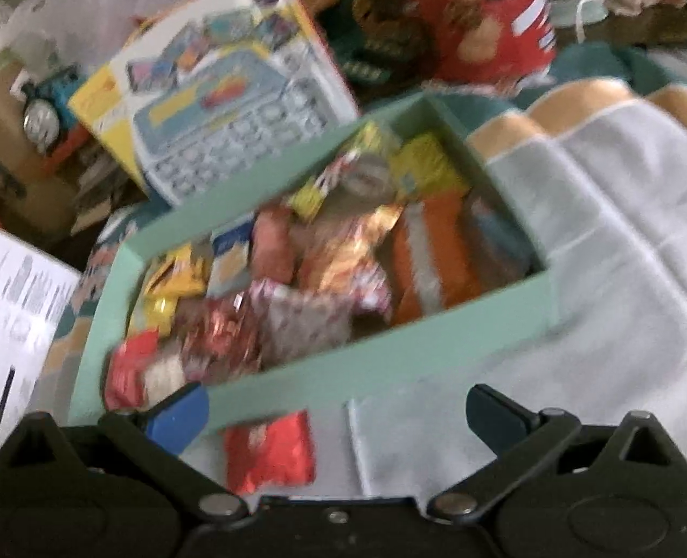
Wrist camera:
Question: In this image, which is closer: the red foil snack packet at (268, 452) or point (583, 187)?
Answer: The red foil snack packet at (268, 452)

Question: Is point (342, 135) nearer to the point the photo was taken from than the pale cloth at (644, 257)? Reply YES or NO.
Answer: NO

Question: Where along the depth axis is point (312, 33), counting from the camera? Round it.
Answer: 37 centimeters

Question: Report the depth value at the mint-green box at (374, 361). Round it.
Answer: 22 centimeters

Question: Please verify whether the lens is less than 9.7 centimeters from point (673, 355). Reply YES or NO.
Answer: NO

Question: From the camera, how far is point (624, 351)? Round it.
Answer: 19 centimeters

